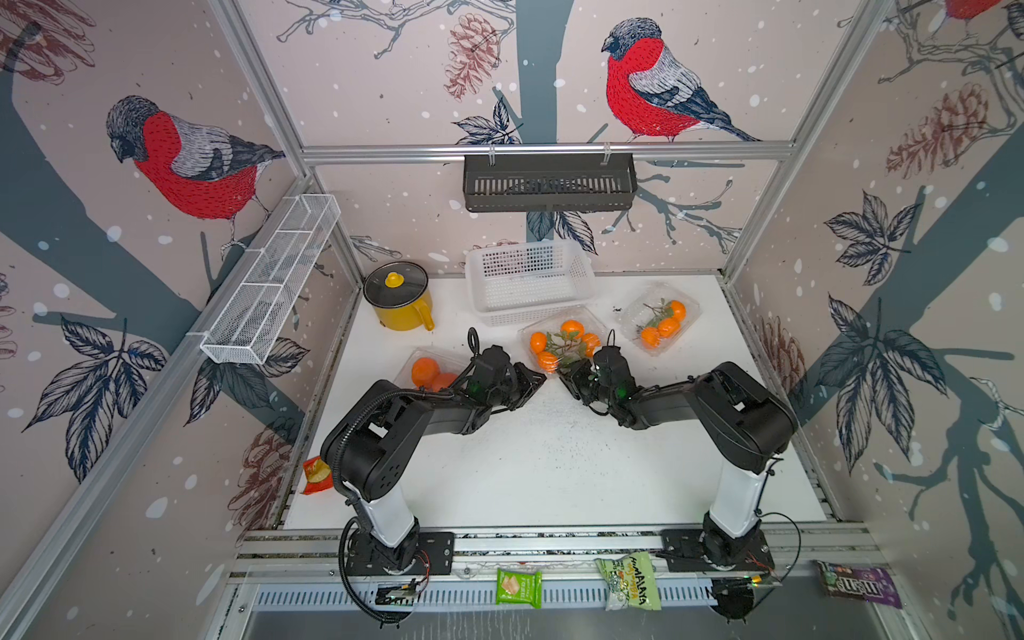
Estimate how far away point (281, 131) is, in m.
0.88
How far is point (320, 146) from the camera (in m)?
0.94
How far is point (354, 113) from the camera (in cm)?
90.1
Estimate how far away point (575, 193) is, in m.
1.07
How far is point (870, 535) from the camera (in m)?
0.77
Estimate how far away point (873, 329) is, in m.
0.72
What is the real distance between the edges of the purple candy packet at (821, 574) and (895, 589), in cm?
12.9
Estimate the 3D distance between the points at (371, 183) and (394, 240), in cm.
19.8
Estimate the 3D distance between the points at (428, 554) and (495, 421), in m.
0.30
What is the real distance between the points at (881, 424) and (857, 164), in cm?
50.2
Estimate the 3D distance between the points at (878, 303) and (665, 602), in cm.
66.8
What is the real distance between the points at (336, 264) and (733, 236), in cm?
120.4
